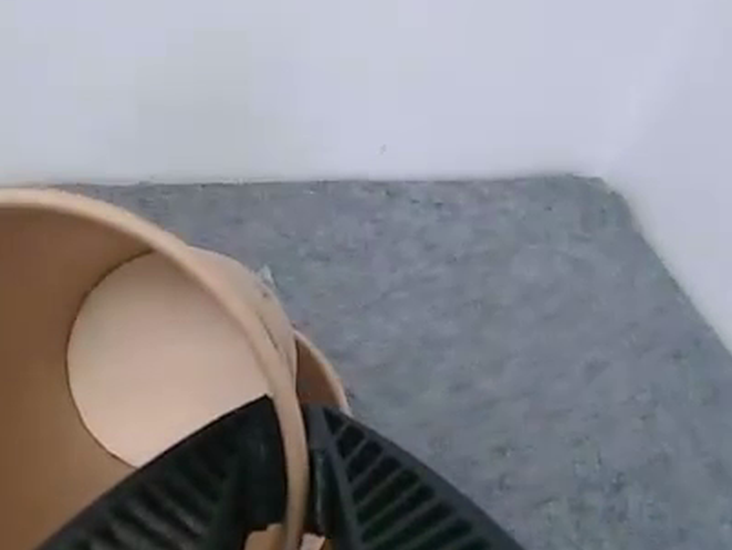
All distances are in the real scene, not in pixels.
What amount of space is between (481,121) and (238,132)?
0.173 m

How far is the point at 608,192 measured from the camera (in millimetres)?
635

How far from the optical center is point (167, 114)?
477mm

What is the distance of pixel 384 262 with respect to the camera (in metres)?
0.507

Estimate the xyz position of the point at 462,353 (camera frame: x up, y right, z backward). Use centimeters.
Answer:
(-4.5, 5.6, -47.5)

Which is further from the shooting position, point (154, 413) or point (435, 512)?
point (154, 413)

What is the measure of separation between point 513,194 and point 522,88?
0.076m

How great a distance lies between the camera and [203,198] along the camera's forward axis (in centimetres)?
50.8

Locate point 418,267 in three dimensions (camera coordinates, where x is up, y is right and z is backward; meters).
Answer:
(0.005, 0.033, -0.512)

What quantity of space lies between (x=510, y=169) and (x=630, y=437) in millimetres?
229

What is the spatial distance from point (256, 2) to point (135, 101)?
3.50 inches

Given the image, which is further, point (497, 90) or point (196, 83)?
point (497, 90)

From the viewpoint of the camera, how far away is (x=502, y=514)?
41.6cm

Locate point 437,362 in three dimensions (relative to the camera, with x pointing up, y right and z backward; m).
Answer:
(-0.049, 0.040, -0.465)

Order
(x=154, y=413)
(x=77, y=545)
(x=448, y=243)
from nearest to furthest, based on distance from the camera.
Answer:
(x=77, y=545)
(x=154, y=413)
(x=448, y=243)

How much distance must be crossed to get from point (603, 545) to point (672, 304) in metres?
0.205

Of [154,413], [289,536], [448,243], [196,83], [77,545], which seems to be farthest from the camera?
[448,243]

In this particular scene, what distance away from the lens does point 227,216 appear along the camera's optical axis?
0.503 meters

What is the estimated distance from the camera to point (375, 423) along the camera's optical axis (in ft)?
1.398

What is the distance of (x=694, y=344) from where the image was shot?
54.3 cm

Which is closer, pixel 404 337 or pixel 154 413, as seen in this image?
pixel 154 413

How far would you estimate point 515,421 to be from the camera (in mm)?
456

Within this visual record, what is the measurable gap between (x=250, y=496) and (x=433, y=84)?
44.5 centimetres
